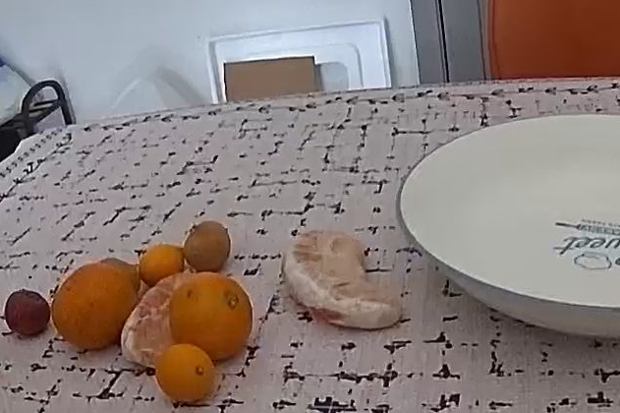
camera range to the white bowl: 356mm
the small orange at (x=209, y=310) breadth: 38mm
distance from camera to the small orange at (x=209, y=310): 317mm
